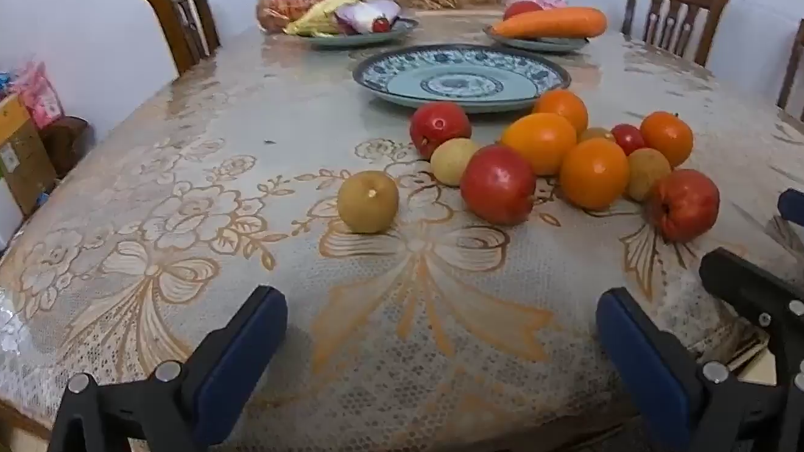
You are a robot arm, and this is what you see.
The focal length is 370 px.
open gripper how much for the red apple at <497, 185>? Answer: about 2.9cm
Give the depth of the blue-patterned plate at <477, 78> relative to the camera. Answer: about 31.3cm
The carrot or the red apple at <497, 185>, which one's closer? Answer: the red apple
